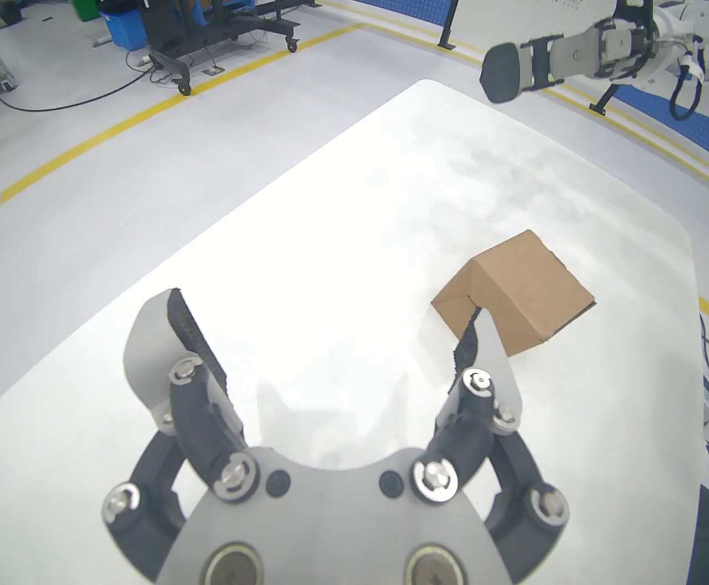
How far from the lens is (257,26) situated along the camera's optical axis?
6.051 ft

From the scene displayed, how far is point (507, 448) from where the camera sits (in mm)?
76

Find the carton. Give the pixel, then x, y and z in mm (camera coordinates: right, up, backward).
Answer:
[517, 291], at (139, 4, -202)

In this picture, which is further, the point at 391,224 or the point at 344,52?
the point at 344,52

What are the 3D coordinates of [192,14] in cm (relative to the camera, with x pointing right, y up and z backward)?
(-97.6, 188.8, -159.2)

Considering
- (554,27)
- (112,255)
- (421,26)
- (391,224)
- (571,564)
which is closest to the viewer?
(571,564)

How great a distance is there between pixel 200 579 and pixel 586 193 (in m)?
0.62

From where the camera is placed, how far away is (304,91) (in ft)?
5.50

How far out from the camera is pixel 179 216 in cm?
109.1

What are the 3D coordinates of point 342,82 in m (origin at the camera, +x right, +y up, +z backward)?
(0.022, 1.484, -1.773)

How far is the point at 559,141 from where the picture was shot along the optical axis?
1.68 meters

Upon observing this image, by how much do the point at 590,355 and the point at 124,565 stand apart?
452 mm

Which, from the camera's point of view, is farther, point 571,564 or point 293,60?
point 293,60

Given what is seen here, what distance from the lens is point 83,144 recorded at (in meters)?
1.27

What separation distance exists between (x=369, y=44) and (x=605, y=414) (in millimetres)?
2999

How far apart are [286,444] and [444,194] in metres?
0.36

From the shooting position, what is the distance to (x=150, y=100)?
1504 millimetres

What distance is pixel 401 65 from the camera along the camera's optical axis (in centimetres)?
201.3
